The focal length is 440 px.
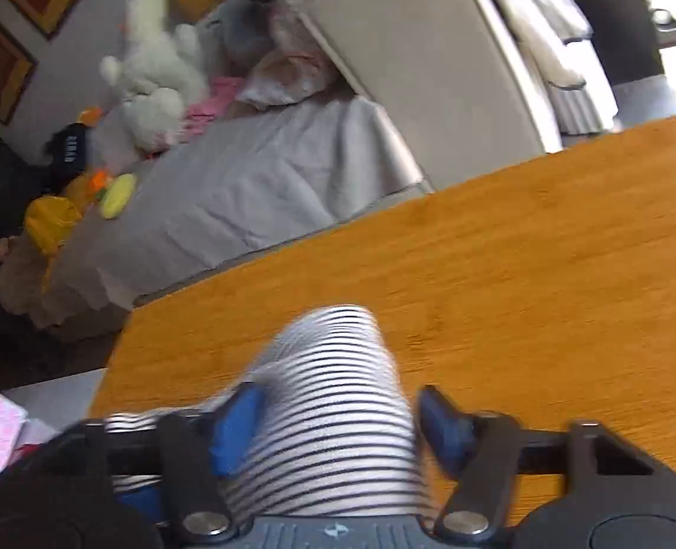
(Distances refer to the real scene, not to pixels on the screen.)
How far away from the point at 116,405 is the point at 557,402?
1.211 ft

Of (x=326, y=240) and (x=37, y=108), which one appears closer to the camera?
(x=326, y=240)

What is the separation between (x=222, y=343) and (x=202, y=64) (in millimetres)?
1178

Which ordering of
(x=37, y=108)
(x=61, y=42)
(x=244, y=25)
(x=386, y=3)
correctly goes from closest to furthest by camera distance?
(x=386, y=3)
(x=244, y=25)
(x=61, y=42)
(x=37, y=108)

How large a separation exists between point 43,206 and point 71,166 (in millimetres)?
227

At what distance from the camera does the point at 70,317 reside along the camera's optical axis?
68.17 inches

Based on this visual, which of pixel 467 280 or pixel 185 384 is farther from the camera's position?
pixel 185 384

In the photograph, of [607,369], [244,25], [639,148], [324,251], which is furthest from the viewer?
[244,25]

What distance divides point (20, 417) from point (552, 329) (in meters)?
1.195

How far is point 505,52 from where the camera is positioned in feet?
1.754

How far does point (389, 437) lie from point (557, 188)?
0.177 meters

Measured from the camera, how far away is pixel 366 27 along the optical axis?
0.554 m

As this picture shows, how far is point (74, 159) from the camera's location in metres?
1.717

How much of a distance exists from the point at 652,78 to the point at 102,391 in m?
1.383

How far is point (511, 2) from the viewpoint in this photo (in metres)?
0.542

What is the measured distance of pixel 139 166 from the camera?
160.3 cm

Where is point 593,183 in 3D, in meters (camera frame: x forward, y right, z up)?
(0.202, 0.134, 0.049)

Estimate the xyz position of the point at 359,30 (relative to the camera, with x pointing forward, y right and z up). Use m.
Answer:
(0.559, 0.030, 0.348)

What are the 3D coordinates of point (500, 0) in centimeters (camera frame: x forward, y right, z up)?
(53.8, 24.4, 41.4)

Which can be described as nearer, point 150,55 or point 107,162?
point 150,55

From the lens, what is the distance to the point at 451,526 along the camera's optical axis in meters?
0.056

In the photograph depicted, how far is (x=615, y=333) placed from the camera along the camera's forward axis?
15.2cm

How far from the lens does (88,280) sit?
4.546 feet
